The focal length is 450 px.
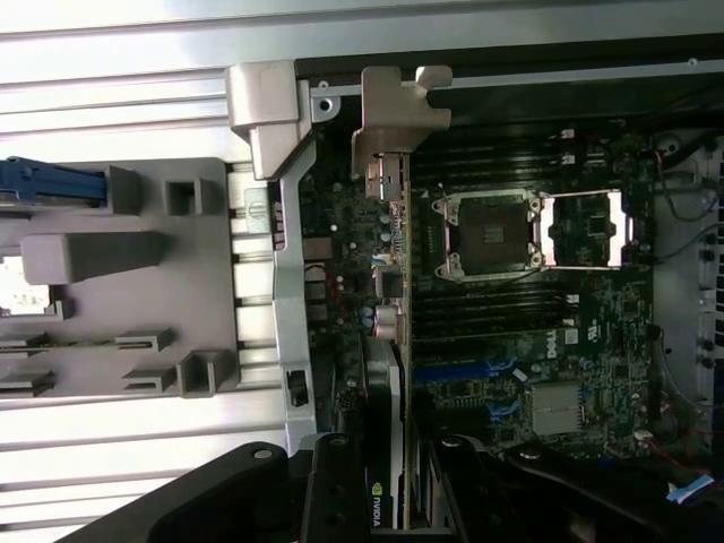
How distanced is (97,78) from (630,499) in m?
0.46

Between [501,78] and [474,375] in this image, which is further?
[474,375]

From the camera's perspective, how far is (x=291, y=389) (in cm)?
23.8

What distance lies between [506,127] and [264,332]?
0.27 m

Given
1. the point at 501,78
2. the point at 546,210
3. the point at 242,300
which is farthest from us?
the point at 242,300

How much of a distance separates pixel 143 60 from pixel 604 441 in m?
0.53

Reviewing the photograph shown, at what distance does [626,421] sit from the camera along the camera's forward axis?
1.328 ft

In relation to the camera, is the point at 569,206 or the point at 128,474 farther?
the point at 128,474

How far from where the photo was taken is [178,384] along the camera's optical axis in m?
0.36

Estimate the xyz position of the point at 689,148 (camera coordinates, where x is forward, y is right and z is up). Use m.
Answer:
(0.391, 0.292, 0.114)

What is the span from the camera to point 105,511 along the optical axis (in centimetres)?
41.8

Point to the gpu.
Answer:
(393, 260)

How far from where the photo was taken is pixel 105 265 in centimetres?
29.3

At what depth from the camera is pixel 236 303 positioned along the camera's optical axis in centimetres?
40.4

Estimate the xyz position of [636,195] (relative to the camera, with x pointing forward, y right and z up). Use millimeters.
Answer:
(381, 238, 71)

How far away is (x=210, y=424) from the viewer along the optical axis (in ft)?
1.35

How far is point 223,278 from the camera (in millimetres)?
395

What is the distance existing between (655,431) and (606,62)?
13.58 inches
